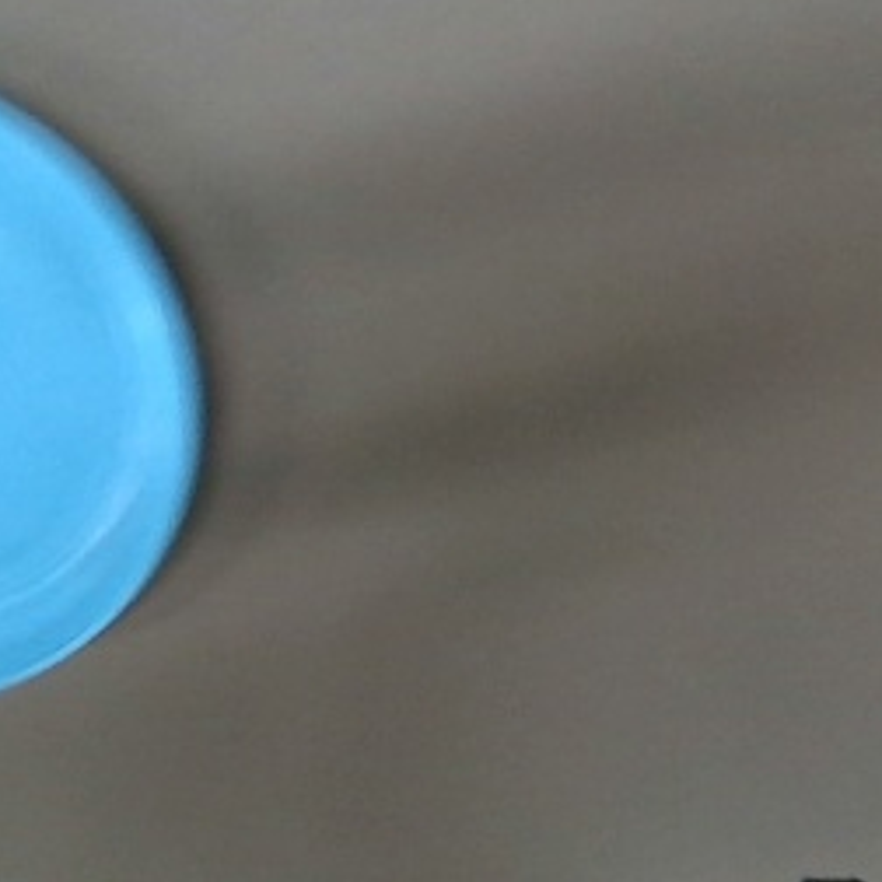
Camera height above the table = 0.398 metres
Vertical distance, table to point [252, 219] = 0.000 metres
